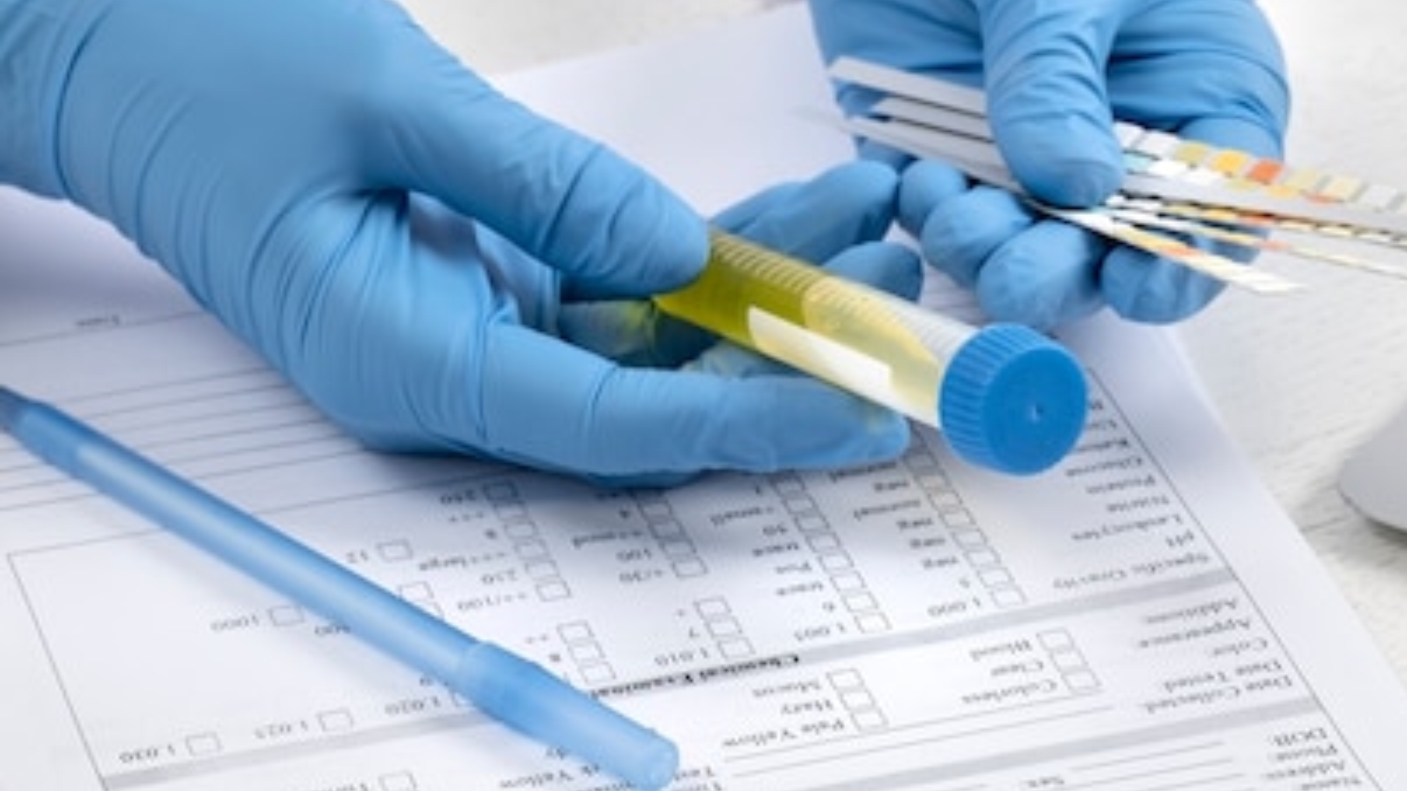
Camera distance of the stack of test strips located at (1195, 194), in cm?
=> 81cm
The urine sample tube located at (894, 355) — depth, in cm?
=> 75cm
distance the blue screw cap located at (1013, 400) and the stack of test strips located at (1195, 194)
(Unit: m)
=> 0.08m
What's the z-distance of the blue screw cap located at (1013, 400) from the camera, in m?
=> 0.74m
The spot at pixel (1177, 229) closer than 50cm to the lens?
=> no
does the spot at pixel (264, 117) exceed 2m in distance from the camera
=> no
